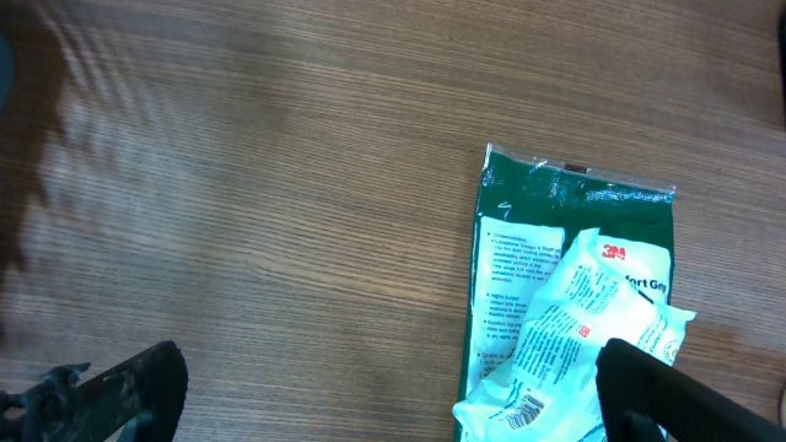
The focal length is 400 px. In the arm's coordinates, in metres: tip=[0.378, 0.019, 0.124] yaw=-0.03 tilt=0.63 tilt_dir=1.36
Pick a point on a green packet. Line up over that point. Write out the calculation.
Green packet: pixel (547, 198)
Spot straight below the gripper: (360, 319)
Error right in the image: about 0.115 m
Error up in the image: about 0.073 m
Image right, in the arm's axes = (cos(yaw), sin(yaw)) = (cos(-0.03), sin(-0.03)) = (1.000, -0.030)
Image up, in the arm's axes = (-sin(yaw), cos(yaw)) = (0.030, 1.000)
Move = error right * image right + error up * image up = 0.115 * (1.000, -0.030) + 0.073 * (0.030, 1.000) = (0.117, 0.070) m
New position = tip + move = (0.378, 0.019) + (0.117, 0.070) = (0.495, 0.089) m
Distance to move = sqrt(0.117^2 + 0.070^2) = 0.136 m
Lined up already (within 0.02 m)? 0.136 >= 0.02, so no
